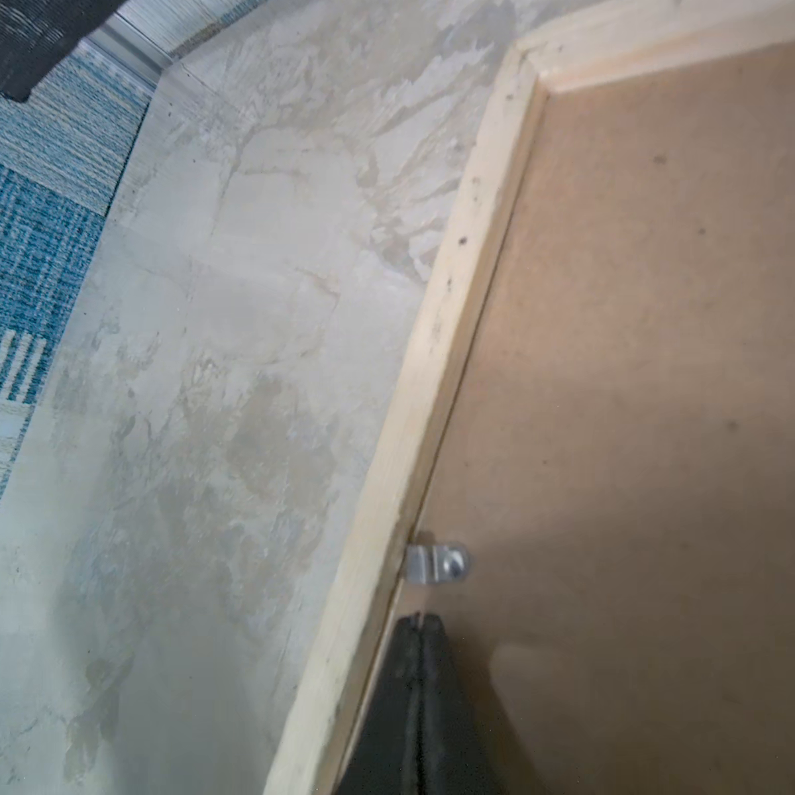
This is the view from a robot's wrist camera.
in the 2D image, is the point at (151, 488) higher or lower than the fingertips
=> Higher
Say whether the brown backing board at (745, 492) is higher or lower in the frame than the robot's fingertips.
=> Higher
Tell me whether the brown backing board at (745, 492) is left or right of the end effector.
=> Right
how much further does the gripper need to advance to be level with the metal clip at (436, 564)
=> 1.8 cm
